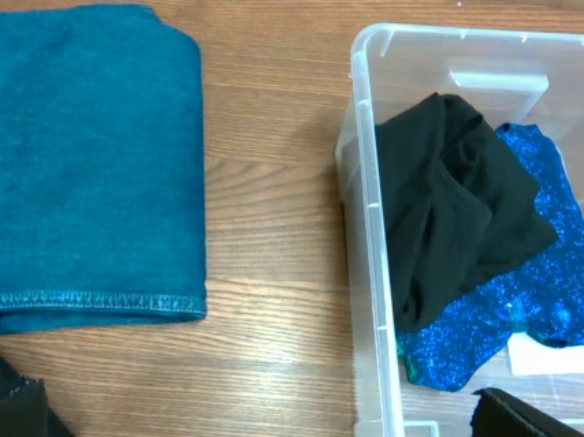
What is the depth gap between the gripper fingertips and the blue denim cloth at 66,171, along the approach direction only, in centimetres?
~27.8cm
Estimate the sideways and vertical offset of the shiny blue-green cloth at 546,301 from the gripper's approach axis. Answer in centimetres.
23.9cm to the right and 12.8cm down
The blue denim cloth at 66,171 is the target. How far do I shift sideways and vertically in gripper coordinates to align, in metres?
0.156m to the left and 0.030m down
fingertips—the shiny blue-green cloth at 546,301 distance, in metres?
~0.361m
